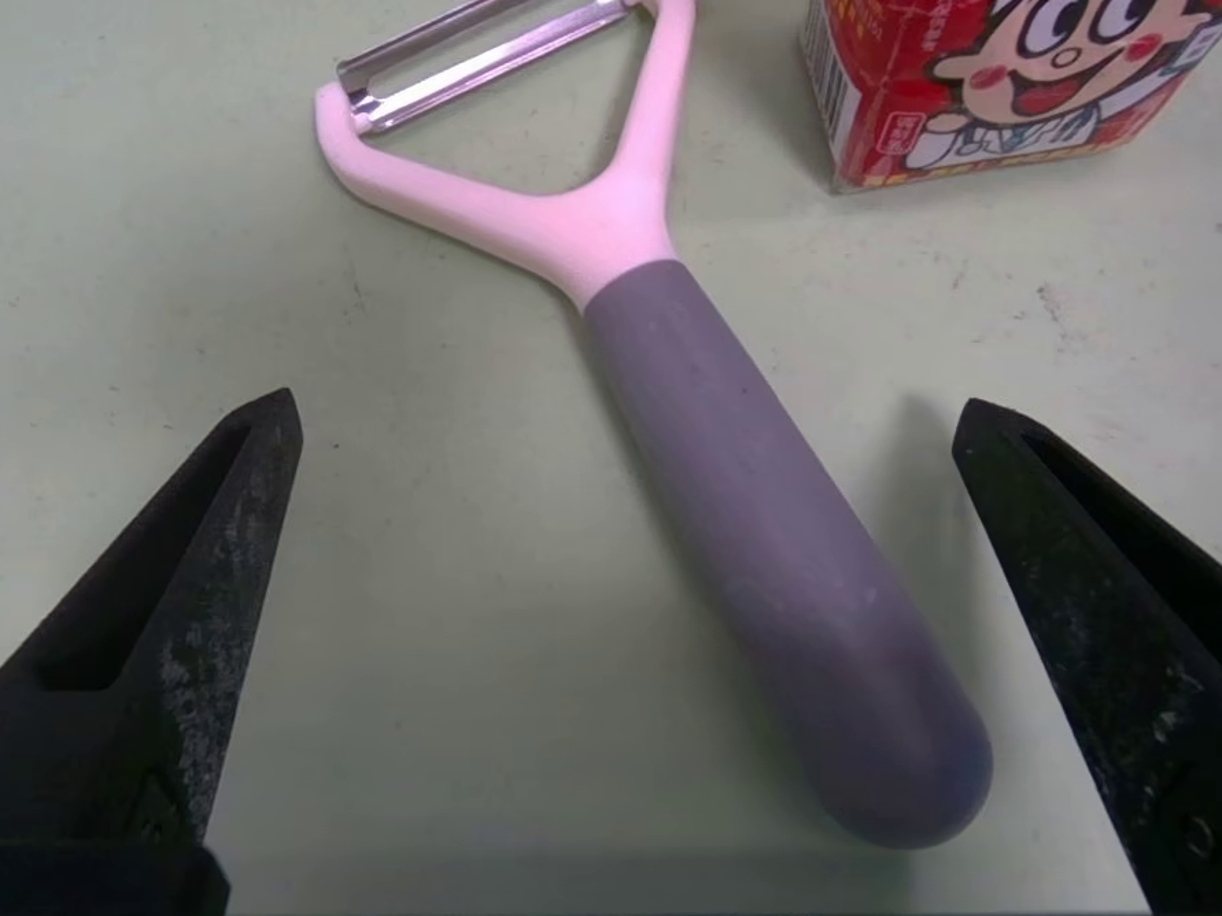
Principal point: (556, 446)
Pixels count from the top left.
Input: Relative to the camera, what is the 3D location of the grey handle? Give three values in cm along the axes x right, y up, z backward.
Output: (4.0, -3.3, -10.9)
